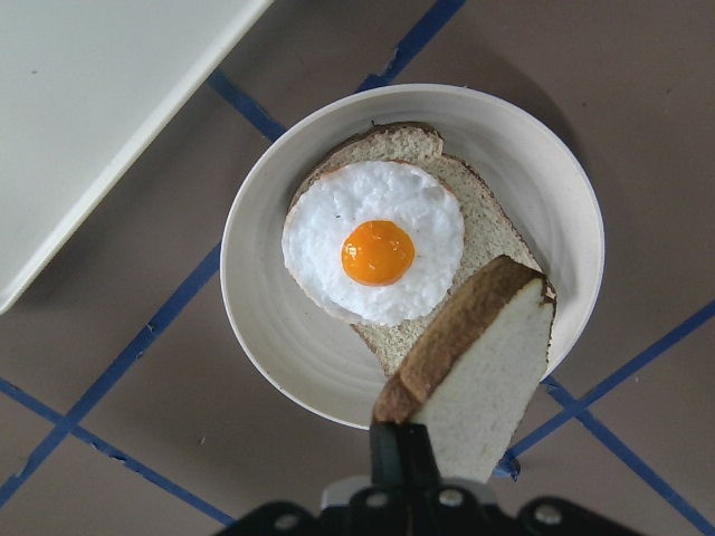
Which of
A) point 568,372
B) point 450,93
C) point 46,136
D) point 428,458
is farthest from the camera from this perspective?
point 568,372

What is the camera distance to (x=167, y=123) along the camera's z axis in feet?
0.838

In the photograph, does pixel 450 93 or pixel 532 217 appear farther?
pixel 532 217

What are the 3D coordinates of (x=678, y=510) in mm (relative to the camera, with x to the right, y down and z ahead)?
(238, 181, 385)

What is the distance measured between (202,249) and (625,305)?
0.249m

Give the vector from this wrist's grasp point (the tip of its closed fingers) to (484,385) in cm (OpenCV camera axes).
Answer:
(3.0, -1.8, 1.4)

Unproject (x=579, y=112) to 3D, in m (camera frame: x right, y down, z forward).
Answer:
(0.110, -0.078, 0.260)

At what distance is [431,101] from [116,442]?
297mm

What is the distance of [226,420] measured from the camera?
342mm

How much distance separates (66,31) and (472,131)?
0.197 meters

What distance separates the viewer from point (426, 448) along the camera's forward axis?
0.140 metres

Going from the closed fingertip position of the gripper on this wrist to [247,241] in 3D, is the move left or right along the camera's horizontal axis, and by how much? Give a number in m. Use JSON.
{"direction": "left", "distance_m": 0.070}

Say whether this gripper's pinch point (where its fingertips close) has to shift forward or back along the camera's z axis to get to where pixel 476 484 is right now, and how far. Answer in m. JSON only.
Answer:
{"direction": "back", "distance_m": 0.027}

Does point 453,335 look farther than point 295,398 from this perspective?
No

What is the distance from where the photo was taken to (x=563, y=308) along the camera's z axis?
28.8 centimetres

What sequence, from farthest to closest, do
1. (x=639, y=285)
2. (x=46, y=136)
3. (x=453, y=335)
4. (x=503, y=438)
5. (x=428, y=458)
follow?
(x=639, y=285)
(x=46, y=136)
(x=503, y=438)
(x=453, y=335)
(x=428, y=458)

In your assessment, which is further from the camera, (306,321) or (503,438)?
(306,321)

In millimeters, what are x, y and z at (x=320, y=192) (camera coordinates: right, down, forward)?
(-19, -37, 253)

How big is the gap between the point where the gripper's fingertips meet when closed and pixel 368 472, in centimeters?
22.0

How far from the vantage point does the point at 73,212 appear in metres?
0.276

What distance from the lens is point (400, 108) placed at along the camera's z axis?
0.240 m

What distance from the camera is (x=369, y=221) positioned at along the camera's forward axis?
10.05 inches

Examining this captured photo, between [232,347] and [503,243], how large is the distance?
0.561ft

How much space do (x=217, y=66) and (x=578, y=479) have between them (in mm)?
355

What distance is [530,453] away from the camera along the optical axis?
0.359m

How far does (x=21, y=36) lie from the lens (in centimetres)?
24.1

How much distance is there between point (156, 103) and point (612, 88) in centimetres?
22.4
